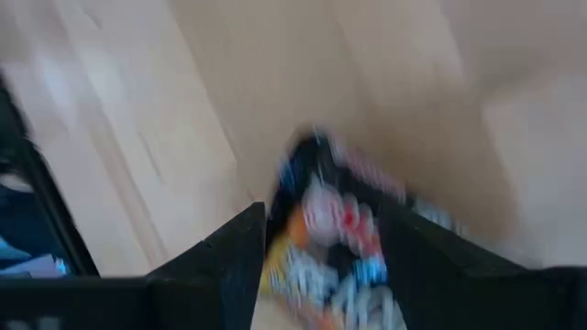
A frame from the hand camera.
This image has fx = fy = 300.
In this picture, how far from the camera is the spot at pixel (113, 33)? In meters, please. The depth is 0.220 meters.
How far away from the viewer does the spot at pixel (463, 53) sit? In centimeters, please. 14.4 centimeters, roughly.
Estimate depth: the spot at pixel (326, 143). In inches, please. Looks like 5.7 inches.
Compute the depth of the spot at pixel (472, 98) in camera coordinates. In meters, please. Around 0.147 meters.
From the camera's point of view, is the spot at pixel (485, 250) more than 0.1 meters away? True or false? false
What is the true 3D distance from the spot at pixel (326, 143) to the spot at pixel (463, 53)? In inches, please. I'd say 3.2 inches.
